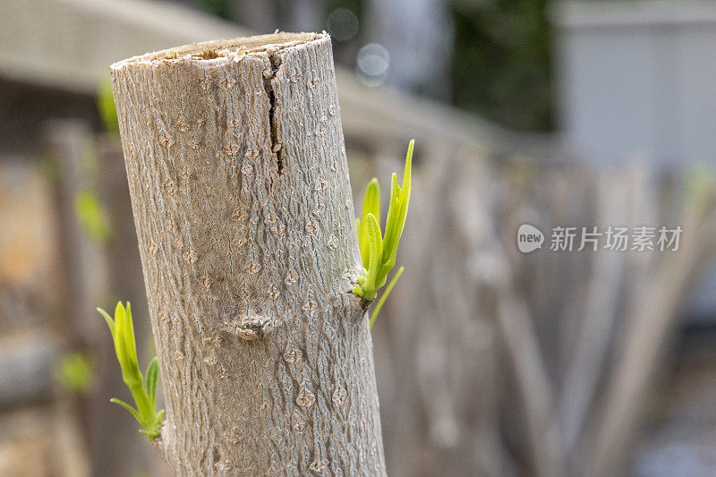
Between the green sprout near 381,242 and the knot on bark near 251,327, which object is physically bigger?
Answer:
green sprout
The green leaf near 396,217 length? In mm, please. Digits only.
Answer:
37
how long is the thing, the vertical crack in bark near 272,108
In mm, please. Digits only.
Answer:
28
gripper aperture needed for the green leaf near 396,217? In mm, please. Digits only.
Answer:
4
